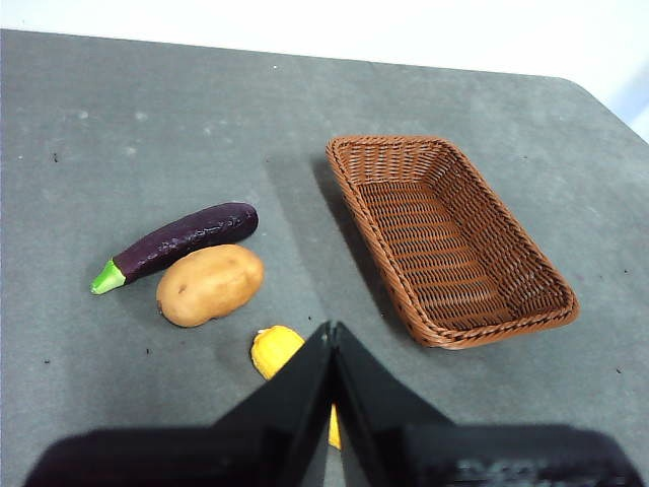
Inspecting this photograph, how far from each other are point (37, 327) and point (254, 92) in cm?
45.2

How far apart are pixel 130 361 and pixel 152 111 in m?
0.357

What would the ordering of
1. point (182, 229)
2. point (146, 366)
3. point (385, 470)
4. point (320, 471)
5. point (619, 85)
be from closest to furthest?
1. point (385, 470)
2. point (320, 471)
3. point (146, 366)
4. point (182, 229)
5. point (619, 85)

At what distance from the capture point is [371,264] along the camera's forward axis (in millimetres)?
521

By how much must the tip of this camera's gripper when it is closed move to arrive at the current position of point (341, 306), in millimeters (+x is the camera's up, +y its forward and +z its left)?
(-37, 336, -9)

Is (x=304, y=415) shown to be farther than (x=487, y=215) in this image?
No

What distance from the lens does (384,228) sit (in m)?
0.557

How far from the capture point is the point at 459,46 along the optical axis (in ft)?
2.977

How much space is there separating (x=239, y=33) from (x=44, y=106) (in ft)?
1.076

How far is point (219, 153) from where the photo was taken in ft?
1.899

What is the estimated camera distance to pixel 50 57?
0.617 metres

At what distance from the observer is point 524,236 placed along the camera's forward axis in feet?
1.699

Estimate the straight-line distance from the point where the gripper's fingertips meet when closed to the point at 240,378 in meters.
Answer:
0.281

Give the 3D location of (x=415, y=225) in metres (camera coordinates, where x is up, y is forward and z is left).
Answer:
(0.023, 0.573, -0.104)

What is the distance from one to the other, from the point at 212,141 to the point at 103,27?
0.890 ft

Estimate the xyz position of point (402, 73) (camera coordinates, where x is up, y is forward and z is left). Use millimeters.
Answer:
(324, 875, -132)

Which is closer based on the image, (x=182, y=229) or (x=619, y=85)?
(x=182, y=229)

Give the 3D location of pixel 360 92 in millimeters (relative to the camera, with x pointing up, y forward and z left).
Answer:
(257, 782, -48)

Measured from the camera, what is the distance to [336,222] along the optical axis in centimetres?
55.2

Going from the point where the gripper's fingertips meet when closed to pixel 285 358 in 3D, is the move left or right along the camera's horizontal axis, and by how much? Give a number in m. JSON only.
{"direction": "left", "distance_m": 0.037}

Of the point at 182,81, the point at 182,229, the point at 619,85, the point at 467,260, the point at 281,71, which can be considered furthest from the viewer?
the point at 619,85

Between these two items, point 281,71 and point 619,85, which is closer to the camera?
point 281,71

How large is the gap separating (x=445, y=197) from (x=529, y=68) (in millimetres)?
587

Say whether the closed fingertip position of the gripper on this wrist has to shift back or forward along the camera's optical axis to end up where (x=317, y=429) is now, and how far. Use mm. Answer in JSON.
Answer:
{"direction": "back", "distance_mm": 32}

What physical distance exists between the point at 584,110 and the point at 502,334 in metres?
0.787

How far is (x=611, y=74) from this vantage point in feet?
3.619

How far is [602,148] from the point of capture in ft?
2.899
